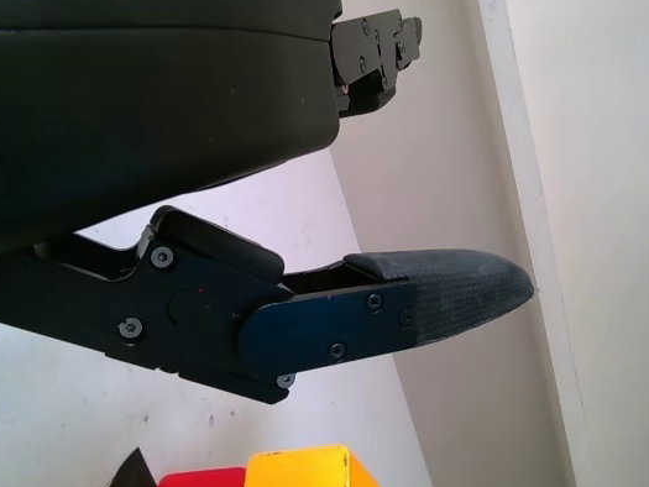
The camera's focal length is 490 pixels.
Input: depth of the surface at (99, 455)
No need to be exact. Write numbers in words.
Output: one hundred eighty-one millimetres
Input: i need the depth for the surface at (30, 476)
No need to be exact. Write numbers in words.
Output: one hundred fifty-six millimetres
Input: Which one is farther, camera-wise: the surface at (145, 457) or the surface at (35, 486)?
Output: the surface at (145, 457)
